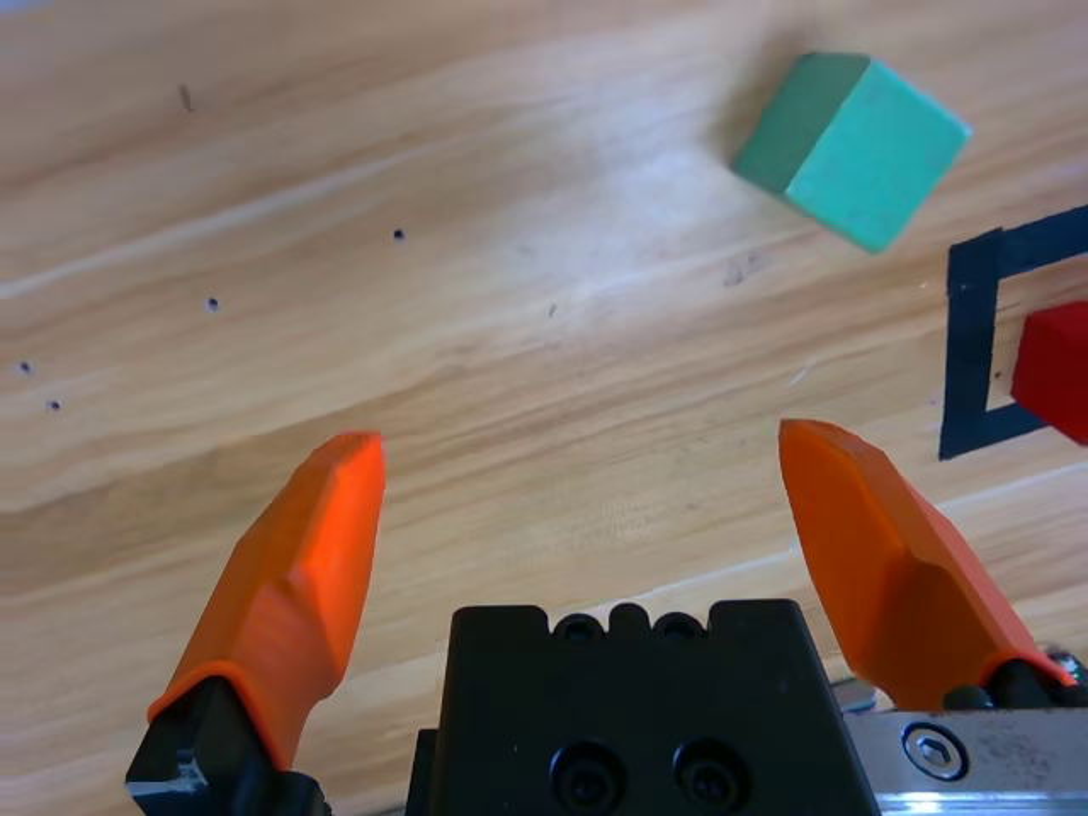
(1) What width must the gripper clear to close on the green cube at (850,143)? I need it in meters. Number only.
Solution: 0.056
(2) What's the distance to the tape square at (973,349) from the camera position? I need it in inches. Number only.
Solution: 10.6
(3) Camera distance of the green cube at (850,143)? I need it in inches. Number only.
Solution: 7.1
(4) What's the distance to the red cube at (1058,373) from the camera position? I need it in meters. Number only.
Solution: 0.255
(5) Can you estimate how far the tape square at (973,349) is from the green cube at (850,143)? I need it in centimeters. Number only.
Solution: 13.6
